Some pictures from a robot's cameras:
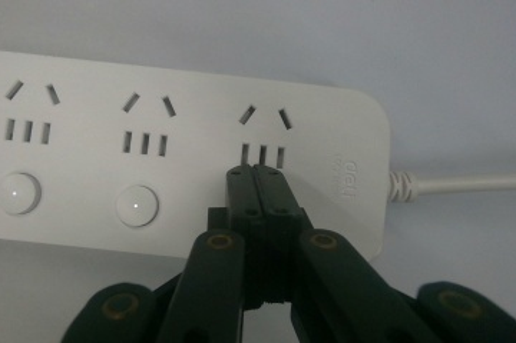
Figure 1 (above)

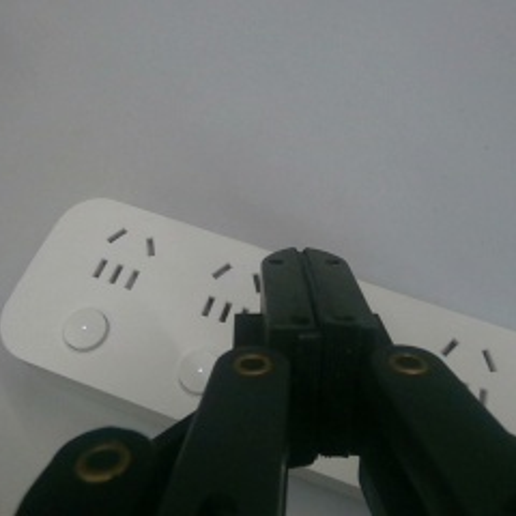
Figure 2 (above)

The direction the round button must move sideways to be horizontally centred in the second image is right.
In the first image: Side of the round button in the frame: left.
